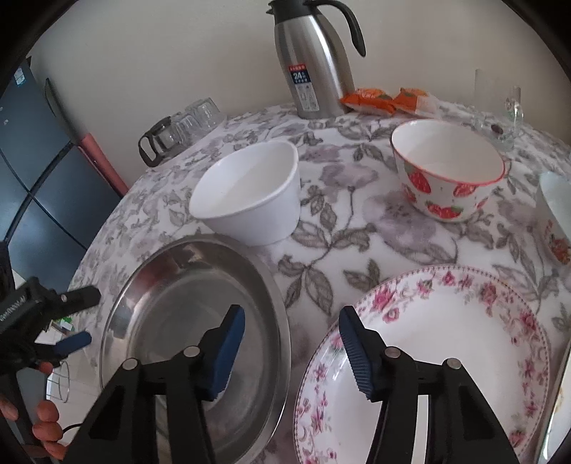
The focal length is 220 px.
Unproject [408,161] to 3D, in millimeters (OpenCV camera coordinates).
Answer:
(90, -68, 138)

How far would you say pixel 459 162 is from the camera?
17.3cm

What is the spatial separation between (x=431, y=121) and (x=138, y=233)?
46.8 centimetres

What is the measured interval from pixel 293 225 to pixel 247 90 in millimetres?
521

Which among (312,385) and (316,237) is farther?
(316,237)

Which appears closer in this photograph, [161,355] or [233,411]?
[233,411]

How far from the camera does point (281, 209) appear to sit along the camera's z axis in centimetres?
17.6

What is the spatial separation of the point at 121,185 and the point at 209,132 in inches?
45.62

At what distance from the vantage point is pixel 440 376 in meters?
0.060

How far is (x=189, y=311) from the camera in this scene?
0.653ft

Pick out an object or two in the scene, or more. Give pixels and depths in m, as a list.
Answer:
- strawberry bowl [450,168]: 0.188 m
- pink-flowered plate [446,339]: 0.112 m
- steel thermos jug [314,68]: 0.272 m
- white bowl [253,193]: 0.262 m

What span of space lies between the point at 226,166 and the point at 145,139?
1.502ft

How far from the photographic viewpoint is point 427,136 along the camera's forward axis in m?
0.176

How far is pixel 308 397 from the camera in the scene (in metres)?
0.108

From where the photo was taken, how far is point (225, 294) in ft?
0.647

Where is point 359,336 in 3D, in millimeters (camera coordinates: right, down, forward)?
(30, 37, 87)

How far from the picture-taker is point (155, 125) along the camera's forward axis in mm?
462

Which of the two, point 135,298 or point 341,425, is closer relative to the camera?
point 341,425
